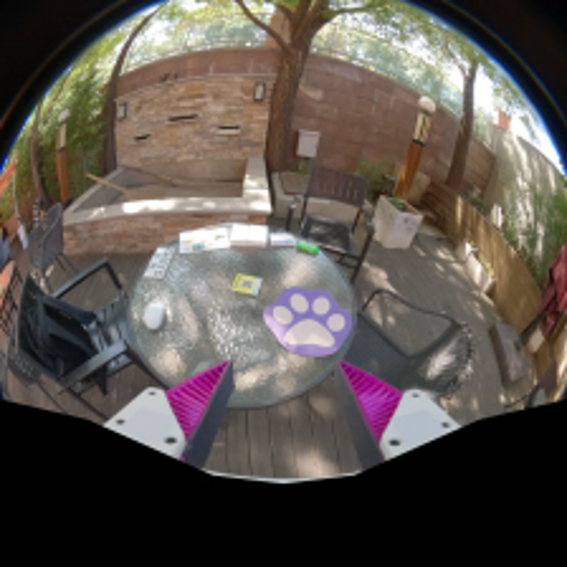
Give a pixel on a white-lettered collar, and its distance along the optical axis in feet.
not in view

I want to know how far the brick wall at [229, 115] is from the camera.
8.0 feet

